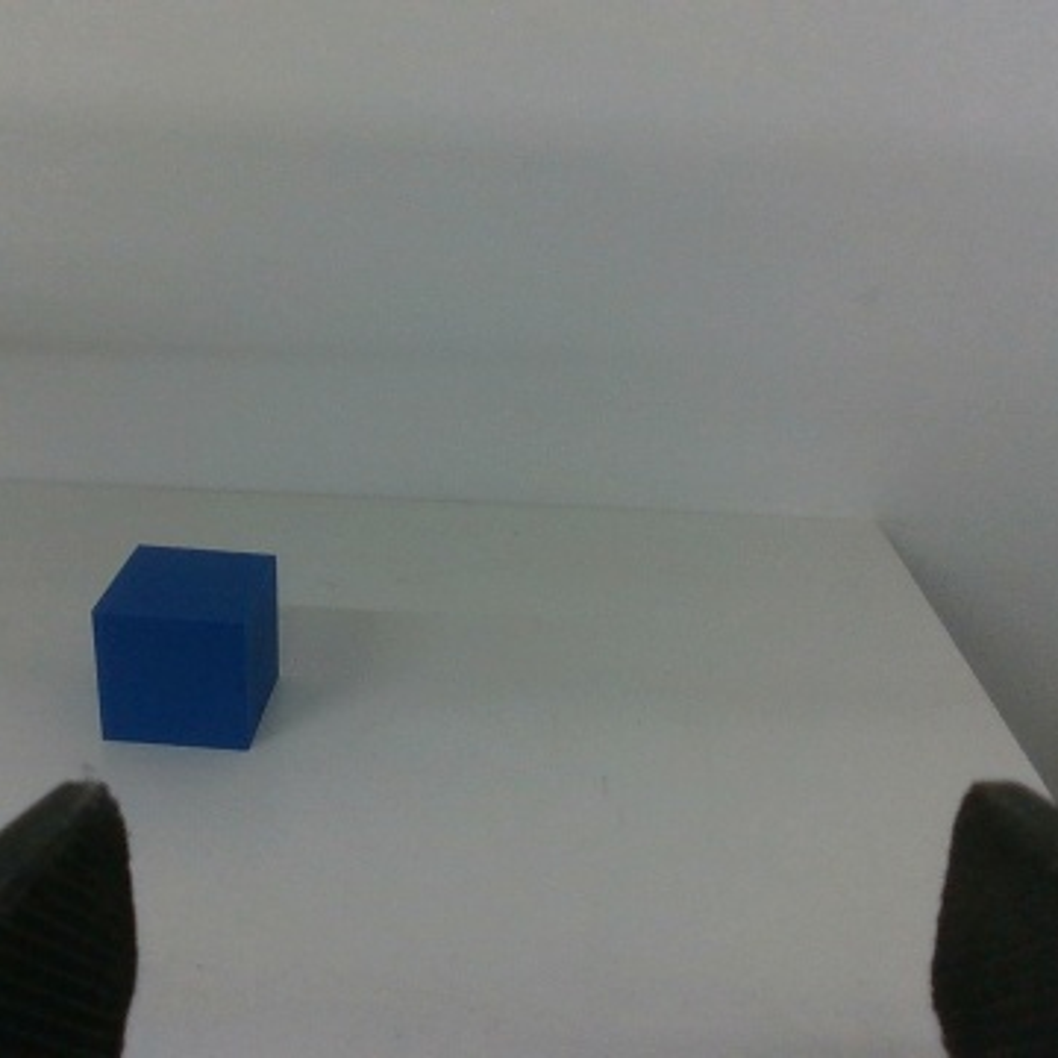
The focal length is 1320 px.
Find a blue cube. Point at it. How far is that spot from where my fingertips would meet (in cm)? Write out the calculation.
Where the fingertips would meet: pixel (530, 894), depth ~ 11.9 cm
Blue cube: pixel (186, 648), depth ~ 43.5 cm
Ahead = object depth - fingertip depth = 43.5 - 11.9 = 31.6 cm
Right of the fingertips ~ -9.3 cm
Down from the fingertips ~ 0.5 cm
Total distance = sqrt(ahead**2 + right**2 + down**2) = sqrt(31.6**2 + (-9.3)**2 + 0.5**2) = 32.9 cm
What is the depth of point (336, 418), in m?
0.635
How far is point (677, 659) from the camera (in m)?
0.525
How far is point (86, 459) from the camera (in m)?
0.645
